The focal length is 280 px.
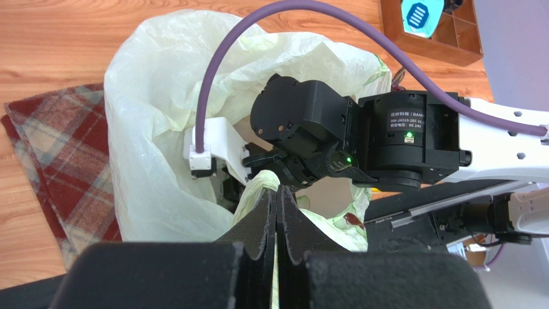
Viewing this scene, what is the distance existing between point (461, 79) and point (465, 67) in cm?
4.5

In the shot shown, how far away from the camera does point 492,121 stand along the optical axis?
0.206 m

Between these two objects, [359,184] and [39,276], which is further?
[39,276]

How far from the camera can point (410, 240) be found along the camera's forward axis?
531mm

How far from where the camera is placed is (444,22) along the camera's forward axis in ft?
2.162

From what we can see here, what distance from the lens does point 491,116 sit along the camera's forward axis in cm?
20.7

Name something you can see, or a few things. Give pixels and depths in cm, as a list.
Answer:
- red plaid cloth [58, 161]: 32.6 cm

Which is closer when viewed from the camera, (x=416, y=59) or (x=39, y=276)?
(x=39, y=276)

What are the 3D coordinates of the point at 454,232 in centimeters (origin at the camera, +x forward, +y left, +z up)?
(56.5, -36.1, -15.5)

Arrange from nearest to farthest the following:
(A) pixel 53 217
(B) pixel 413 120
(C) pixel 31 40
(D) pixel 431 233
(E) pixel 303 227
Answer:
(E) pixel 303 227, (B) pixel 413 120, (A) pixel 53 217, (C) pixel 31 40, (D) pixel 431 233

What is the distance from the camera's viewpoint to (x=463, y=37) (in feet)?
2.209

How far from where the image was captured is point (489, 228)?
0.527m

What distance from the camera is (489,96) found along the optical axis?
0.727 m

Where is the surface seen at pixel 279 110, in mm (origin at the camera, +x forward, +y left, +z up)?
(218, 0, 36)

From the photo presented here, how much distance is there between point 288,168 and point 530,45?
0.802m

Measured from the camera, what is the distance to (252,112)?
0.236 metres

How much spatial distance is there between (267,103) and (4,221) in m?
0.344

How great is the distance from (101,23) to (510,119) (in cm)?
50.4
